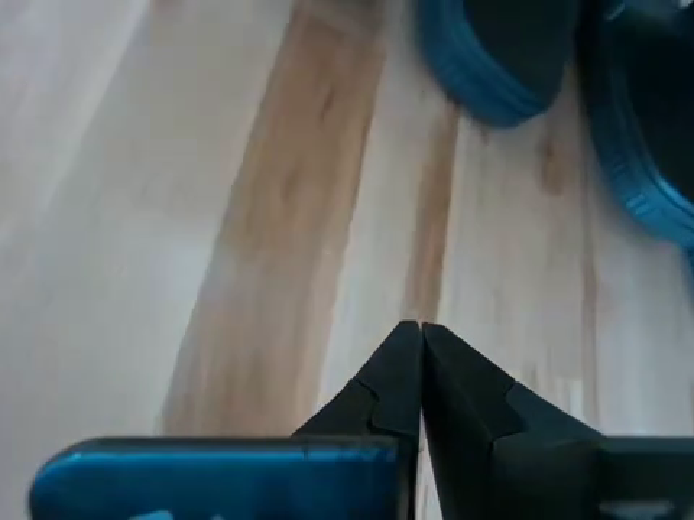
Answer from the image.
what is distance of the slides at (x=509, y=61) to the camera
[A] 21 cm
[B] 10 cm
A
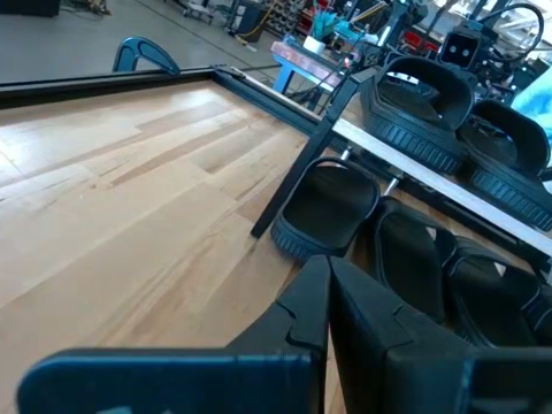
what is distance of the point at (x=273, y=250) to the camera
[A] 38 cm
[B] 24 cm
A
